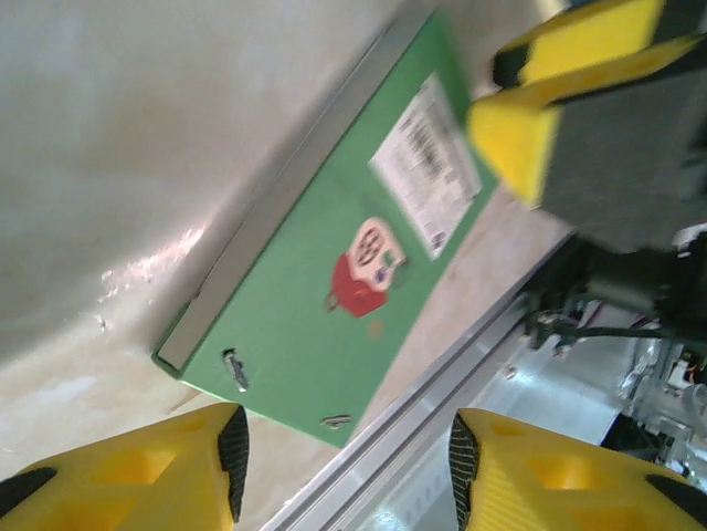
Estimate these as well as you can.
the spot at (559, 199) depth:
14 cm.
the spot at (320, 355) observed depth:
15 cm.
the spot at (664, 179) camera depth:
12 cm.
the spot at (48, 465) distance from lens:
7 cm.
